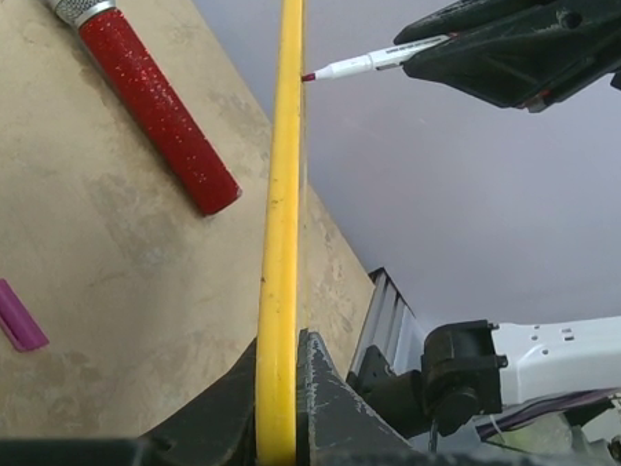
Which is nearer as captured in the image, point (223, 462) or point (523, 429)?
point (223, 462)

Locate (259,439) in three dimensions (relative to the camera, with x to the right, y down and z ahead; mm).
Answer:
(-7, 30, 76)

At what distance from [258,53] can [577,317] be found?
0.589m

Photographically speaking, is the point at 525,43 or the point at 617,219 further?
the point at 617,219

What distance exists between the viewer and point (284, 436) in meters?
0.076

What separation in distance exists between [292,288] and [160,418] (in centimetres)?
28.8

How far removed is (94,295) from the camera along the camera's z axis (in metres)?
0.341

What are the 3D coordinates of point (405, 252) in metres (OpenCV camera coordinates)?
(0.141, 0.030, 0.792)

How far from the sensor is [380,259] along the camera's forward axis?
2.638 ft

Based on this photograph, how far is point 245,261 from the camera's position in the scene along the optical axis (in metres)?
0.512

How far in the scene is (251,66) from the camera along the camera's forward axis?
2.396ft

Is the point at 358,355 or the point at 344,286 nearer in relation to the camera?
the point at 358,355

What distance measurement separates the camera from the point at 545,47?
0.906ft

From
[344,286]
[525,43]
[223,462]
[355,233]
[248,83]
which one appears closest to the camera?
[223,462]

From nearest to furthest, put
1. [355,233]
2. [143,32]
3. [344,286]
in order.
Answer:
[143,32] → [344,286] → [355,233]

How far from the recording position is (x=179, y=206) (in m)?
0.464

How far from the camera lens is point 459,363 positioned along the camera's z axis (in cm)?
48.3

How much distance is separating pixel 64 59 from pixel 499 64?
0.330m

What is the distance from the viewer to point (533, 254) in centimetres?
75.0

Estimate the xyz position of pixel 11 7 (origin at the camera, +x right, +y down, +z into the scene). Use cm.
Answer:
(-22.1, -16.6, 40.5)

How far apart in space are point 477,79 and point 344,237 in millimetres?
513

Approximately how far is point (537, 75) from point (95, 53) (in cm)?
33.9

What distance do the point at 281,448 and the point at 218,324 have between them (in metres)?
0.366
